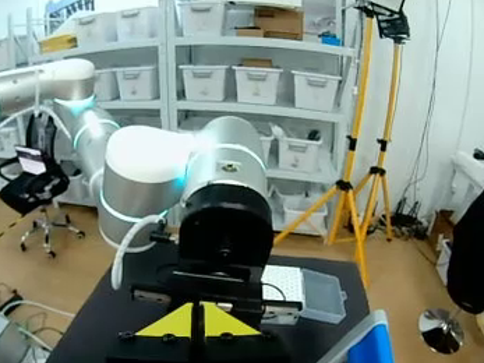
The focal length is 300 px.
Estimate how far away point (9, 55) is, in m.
1.871
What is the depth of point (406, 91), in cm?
180.2
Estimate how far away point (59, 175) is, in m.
1.862
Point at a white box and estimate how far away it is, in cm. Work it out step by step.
Location: (204, 81)
Opposite edges: (184, 83), (225, 83)
Size in the image = 225 - 184 = 41 px
Physical size ≈ 25.1 cm
Depth = focal length · physical size / size in the image = 300 · 25.1 / 41 = 183.7 cm
